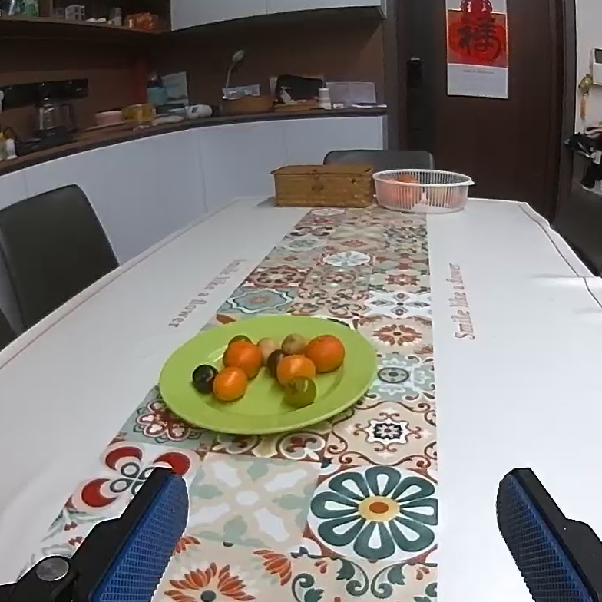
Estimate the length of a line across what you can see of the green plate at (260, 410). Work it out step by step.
Real size: about 22.0 cm
Edges: (159, 388), (376, 361)
Size in pixels = sqrt((376 - 159)^2 + (388 - 361)^2) = 219 px
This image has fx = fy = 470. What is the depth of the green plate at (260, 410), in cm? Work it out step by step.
Distance from the camera = focal length * real size / size in pixels = 470 * 22.0 / 219 = 47.2 cm
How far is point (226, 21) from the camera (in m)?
1.852
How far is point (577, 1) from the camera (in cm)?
174.0
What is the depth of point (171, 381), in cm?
45.7
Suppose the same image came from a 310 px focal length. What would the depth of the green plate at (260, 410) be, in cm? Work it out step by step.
Distance from the camera = focal length * real size / size in pixels = 310 * 22.0 / 219 = 31.1 cm
